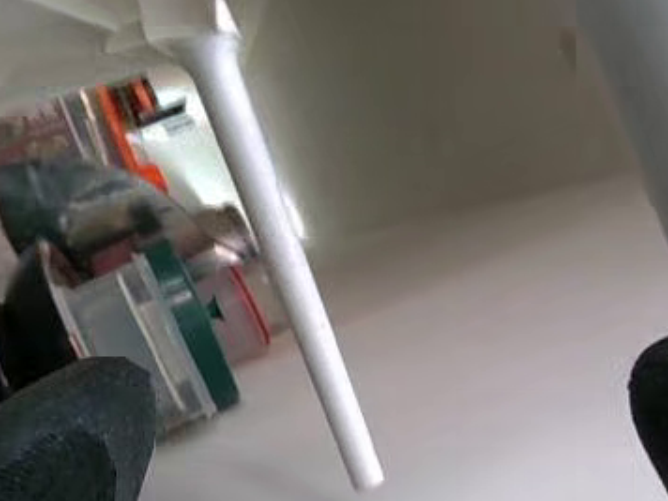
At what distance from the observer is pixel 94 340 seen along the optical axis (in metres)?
1.023

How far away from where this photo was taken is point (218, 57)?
1.845 ft

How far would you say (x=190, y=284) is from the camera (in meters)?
1.053

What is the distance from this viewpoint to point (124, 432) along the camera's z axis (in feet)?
0.285

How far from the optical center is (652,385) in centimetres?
8.9

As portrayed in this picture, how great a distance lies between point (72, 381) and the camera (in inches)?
3.36

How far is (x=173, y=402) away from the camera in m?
1.021

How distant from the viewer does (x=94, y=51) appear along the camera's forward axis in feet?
1.657

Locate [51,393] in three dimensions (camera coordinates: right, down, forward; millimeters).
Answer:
(-30, 15, 81)

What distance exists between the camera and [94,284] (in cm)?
103.2

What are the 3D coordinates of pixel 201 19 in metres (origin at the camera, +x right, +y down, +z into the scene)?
(-0.088, -0.152, 0.513)
